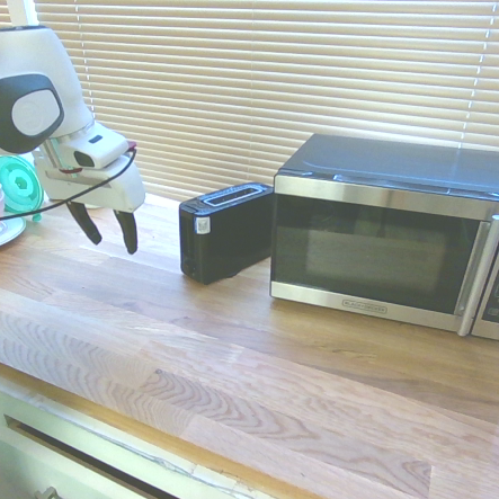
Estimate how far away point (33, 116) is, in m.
0.521
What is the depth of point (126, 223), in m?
0.703
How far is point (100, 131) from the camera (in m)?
0.635
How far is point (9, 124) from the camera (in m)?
0.501
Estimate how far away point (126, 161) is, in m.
0.635
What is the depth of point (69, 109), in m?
0.590
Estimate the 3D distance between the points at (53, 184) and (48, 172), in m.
0.019
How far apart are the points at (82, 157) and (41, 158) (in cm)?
12.1
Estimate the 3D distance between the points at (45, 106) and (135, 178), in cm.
15.1
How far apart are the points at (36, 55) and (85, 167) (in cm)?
14.5
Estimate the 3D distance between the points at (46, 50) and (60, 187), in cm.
21.9
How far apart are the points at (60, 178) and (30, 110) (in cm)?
18.5
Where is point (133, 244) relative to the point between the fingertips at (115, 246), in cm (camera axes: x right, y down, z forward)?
4.0, 0.0, -3.4
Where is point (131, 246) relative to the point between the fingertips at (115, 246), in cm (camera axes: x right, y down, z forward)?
3.8, 0.2, -3.8
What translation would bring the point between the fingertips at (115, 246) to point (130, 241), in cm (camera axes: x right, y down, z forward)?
3.8, -0.5, -4.6
